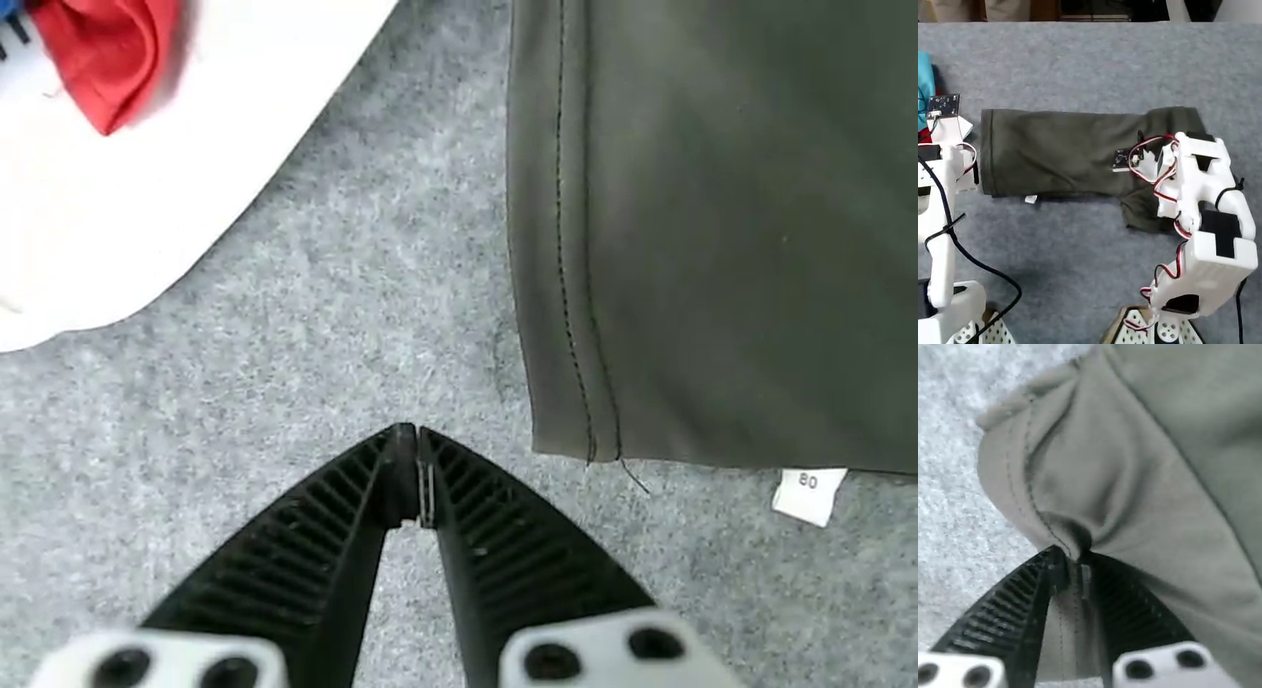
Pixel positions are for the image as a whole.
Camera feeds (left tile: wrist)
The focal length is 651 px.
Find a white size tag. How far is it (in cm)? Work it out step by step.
Location: (804, 495)
Edges: (781, 479), (833, 498)
Apparent span = √((833 - 781)² + (498 - 479)²) = 55 px
True span ≈ 1.4 cm
Distance = focal length · true span / apparent span = 651 · 1.4 / 55 = 16.6 cm
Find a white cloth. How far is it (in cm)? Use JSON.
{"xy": [131, 215], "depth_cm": 15.3}
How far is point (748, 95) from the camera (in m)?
0.149
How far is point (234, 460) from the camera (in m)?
0.171
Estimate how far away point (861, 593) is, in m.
0.175
